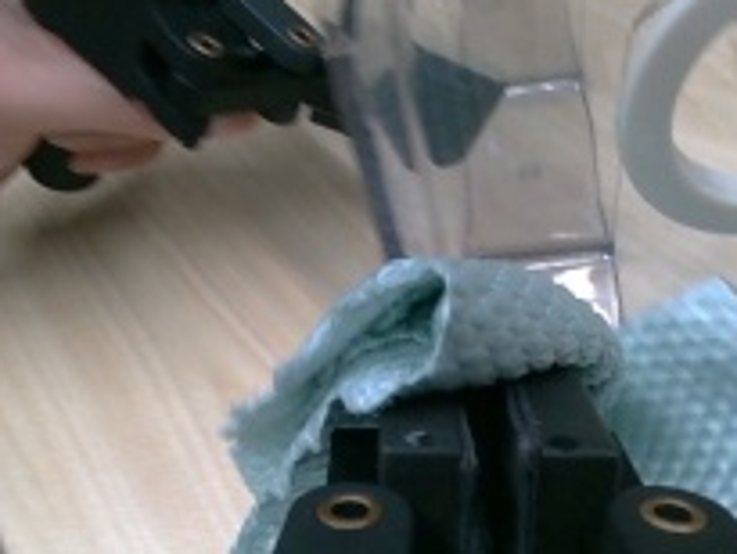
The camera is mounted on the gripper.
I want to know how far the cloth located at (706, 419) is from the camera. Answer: around 10.3cm
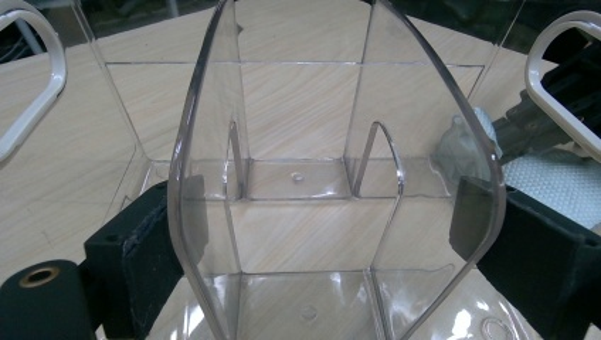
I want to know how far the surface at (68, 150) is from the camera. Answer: around 25.4cm
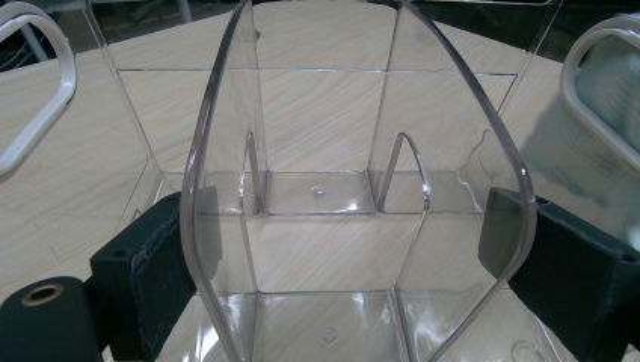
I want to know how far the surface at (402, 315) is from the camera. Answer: around 17.8cm
